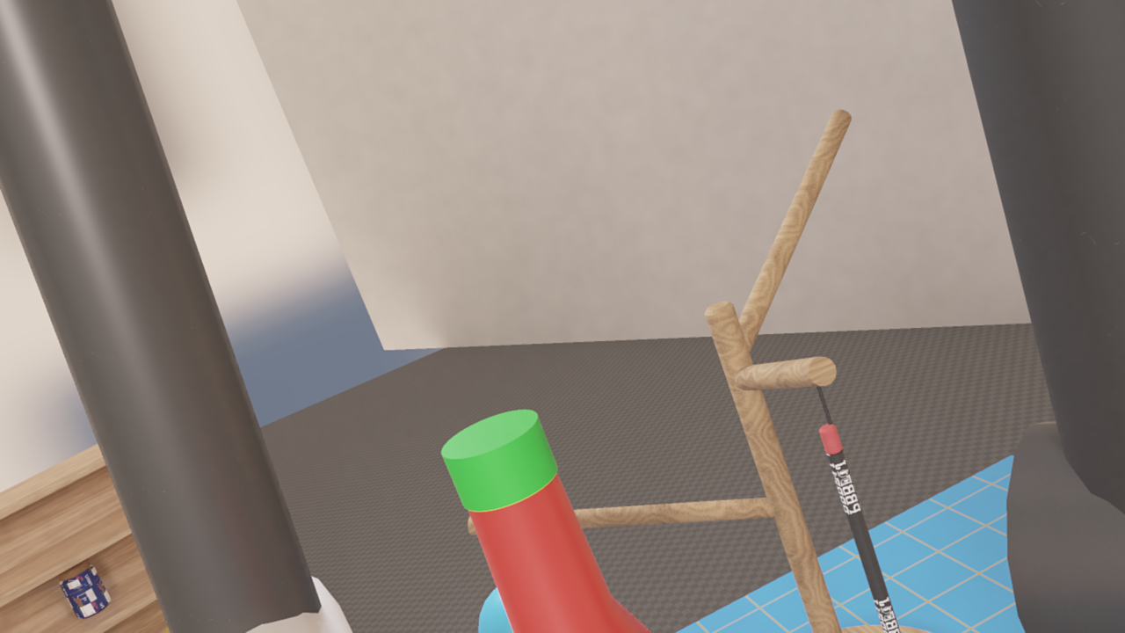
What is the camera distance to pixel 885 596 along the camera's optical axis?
1.448 ft

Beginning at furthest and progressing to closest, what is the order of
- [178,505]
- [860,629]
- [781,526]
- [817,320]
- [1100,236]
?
[817,320]
[860,629]
[781,526]
[178,505]
[1100,236]

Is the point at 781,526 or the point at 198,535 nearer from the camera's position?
the point at 198,535

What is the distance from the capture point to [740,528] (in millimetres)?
2237

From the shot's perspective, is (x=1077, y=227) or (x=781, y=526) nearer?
(x=1077, y=227)

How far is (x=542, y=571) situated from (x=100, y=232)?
208 millimetres

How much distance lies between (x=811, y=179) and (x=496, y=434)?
0.332m

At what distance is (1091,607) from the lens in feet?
1.025

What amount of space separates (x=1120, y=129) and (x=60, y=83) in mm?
341

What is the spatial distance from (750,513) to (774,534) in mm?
1715

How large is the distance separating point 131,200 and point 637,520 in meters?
0.305

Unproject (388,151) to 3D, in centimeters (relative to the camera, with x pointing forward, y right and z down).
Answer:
(465.3, -81.0, -76.9)

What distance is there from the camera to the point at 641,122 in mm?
3454

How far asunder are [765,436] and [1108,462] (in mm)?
212

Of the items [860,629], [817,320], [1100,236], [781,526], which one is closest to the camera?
[1100,236]

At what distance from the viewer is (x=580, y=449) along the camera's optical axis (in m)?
3.043

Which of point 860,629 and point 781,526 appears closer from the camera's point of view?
point 781,526

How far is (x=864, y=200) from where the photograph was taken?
9.683 feet

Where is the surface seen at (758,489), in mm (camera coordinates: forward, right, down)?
(2385, 470, 413)

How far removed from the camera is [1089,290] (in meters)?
0.287

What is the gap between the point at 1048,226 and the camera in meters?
0.290

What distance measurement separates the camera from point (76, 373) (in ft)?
1.245

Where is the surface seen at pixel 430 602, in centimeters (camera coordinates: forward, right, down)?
(243.5, -32.3, 69.8)
